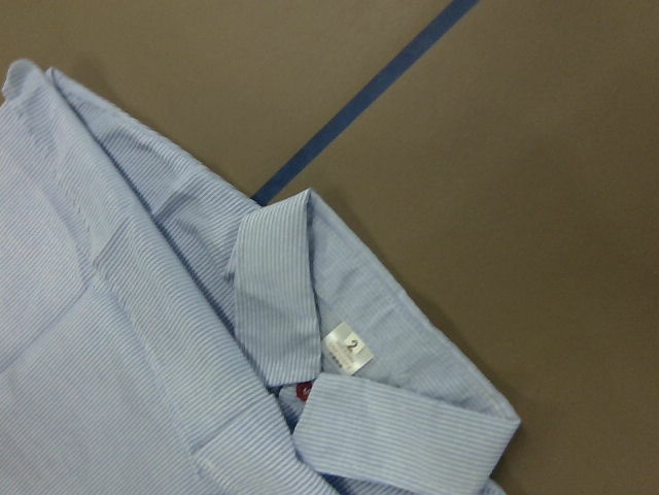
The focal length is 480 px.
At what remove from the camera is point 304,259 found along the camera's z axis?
10.32 inches

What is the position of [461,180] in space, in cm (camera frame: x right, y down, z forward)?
(6.7, -3.3, 24.5)

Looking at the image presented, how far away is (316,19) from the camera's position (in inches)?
10.47

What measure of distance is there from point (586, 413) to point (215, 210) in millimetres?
223

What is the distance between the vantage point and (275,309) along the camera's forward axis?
0.271m

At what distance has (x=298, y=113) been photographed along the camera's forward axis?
0.890 feet

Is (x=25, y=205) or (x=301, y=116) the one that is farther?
(x=25, y=205)

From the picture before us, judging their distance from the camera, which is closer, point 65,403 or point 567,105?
point 567,105

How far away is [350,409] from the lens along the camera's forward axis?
25.4 cm

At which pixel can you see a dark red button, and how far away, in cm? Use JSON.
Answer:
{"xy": [301, 392], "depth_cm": 27.2}

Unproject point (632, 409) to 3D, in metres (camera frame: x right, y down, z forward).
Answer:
(0.142, 0.077, 0.223)

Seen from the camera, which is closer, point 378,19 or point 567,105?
point 567,105

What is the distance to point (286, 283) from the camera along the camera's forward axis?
267 millimetres

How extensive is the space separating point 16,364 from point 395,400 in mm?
274

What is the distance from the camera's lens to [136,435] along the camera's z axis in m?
0.310

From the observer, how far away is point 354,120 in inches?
10.28

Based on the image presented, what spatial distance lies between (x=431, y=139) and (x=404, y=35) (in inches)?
2.27

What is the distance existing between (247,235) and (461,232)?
11.8 centimetres

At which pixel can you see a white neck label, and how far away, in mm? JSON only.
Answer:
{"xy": [346, 351], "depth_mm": 263}
